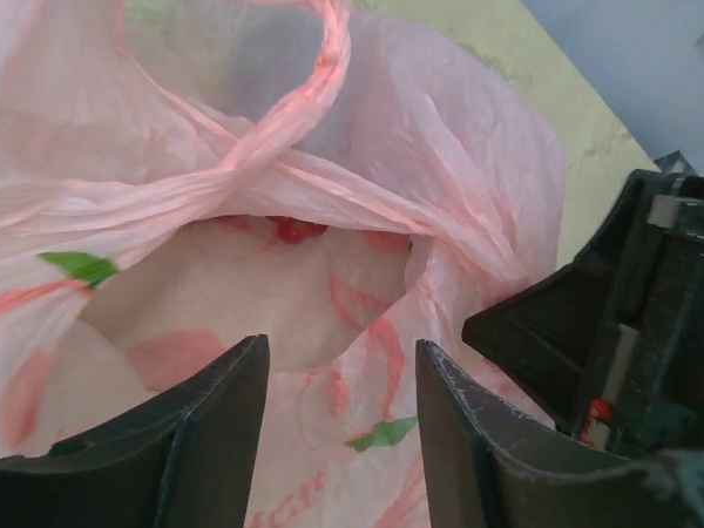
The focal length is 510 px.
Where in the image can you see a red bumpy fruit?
(296, 229)

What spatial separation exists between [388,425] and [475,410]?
5.32 inches

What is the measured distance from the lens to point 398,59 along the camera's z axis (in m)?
0.25

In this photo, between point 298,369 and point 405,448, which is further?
point 298,369

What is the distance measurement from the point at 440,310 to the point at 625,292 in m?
0.09

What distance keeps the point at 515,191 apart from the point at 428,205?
42mm

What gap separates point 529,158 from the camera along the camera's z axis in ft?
0.78

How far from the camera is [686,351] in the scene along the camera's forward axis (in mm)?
153

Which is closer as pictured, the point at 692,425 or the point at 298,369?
the point at 692,425

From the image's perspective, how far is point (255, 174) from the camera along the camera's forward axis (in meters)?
0.20

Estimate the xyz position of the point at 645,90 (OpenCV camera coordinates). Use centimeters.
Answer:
(26.7, -15.7, 44.6)

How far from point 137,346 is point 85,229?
0.11 m

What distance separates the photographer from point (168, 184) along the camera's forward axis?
0.611ft

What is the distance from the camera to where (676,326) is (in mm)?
148

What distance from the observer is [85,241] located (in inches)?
7.02

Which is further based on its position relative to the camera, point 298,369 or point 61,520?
point 298,369

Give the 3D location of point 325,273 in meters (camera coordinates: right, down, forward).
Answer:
(-0.016, 0.006, 0.322)

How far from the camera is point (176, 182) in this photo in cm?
18.7
